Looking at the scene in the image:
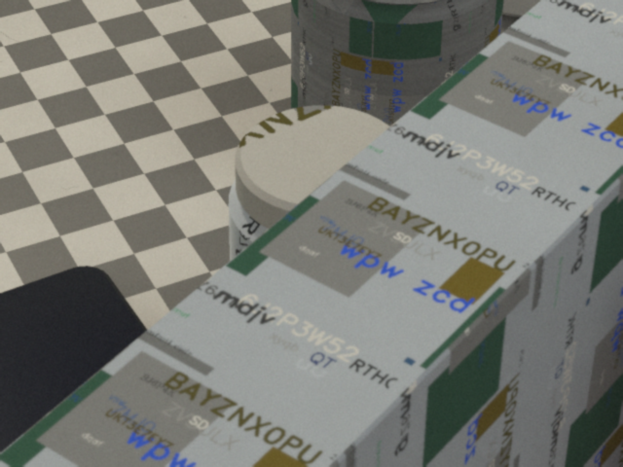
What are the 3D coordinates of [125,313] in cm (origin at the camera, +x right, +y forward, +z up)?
(-7.1, 70.2, -3.0)

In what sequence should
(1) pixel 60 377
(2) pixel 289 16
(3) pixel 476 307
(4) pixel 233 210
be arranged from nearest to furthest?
(3) pixel 476 307 → (4) pixel 233 210 → (1) pixel 60 377 → (2) pixel 289 16

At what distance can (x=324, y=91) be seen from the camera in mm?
746

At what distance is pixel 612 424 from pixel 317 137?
15.6 centimetres

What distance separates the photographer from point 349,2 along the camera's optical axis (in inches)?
28.17

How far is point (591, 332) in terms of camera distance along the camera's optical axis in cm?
47.8

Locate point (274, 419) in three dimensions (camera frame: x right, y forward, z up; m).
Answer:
(-0.008, 0.387, -0.039)

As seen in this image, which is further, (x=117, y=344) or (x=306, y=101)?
(x=306, y=101)

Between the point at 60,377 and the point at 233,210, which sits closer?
the point at 233,210

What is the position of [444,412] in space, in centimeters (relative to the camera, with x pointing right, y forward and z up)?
(3.0, 41.5, -4.0)

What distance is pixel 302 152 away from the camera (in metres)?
0.621

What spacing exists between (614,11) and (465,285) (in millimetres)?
122

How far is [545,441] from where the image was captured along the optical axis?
0.483 meters

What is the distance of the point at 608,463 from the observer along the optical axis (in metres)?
0.540

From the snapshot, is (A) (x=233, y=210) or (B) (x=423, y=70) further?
(B) (x=423, y=70)

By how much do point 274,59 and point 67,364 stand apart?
21.9cm

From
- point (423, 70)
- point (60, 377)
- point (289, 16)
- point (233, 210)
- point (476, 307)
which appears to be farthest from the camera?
point (289, 16)

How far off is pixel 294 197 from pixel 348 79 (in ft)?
0.467

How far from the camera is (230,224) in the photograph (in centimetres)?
63.1

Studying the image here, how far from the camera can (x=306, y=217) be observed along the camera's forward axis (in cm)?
43.7

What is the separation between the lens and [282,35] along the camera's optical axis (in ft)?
2.818

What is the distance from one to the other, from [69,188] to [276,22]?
150 mm
